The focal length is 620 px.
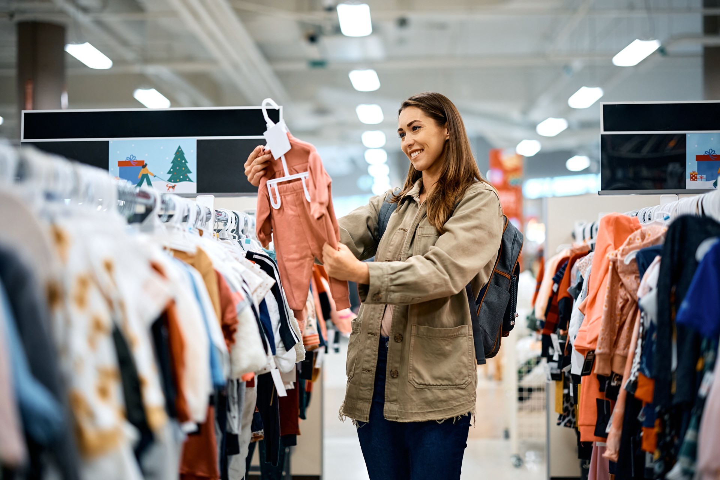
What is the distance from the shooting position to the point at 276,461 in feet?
8.53

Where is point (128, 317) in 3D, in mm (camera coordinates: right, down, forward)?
(-483, 161, 1298)

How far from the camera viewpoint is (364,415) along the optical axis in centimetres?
204

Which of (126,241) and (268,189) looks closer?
(126,241)

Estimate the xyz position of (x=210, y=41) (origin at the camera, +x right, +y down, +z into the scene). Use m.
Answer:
(-1.95, -2.60, 8.12)

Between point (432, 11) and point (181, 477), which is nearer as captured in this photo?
point (181, 477)

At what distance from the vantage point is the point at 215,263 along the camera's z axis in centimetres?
203

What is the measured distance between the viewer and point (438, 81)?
1056 cm

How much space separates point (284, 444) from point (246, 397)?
3.10 ft

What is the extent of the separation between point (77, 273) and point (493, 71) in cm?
1043

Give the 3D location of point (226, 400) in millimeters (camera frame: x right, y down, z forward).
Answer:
(-444, 534, 2064)

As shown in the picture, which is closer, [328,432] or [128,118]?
[128,118]

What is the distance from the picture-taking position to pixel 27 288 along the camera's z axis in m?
1.07

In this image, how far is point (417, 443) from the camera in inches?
78.5

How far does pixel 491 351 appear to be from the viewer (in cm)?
220

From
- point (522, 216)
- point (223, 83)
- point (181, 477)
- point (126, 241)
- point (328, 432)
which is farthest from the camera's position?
point (522, 216)

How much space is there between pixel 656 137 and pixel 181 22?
6613 millimetres

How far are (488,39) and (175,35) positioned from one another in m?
4.64

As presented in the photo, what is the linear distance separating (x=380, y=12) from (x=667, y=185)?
475cm

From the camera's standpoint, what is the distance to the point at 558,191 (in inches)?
559

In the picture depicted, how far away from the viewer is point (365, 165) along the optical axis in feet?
52.1

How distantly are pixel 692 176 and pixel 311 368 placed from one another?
2587mm

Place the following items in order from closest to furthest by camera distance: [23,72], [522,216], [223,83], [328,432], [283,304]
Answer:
[283,304]
[328,432]
[23,72]
[223,83]
[522,216]
